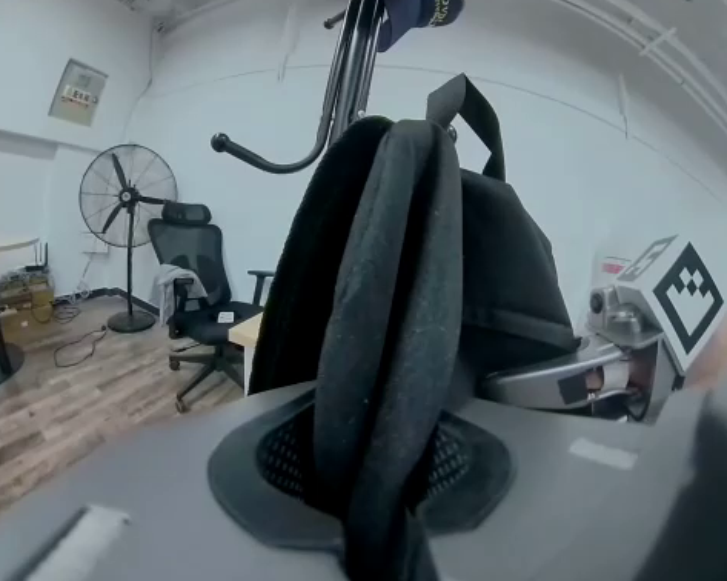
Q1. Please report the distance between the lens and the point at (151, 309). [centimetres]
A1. 165.4

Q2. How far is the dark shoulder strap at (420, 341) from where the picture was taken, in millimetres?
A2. 75

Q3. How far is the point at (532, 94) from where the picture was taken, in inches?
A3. 39.4

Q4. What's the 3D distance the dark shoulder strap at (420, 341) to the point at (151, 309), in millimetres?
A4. 2508

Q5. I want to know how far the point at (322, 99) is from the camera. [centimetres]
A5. 118.2

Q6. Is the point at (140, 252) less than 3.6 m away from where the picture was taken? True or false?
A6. True

